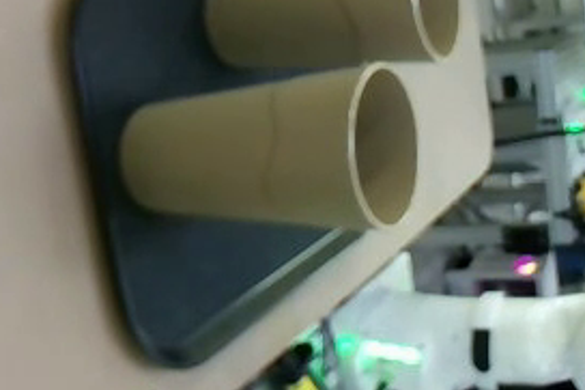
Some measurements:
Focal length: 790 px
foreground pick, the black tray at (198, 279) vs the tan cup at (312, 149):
the tan cup
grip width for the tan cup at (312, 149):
70 mm
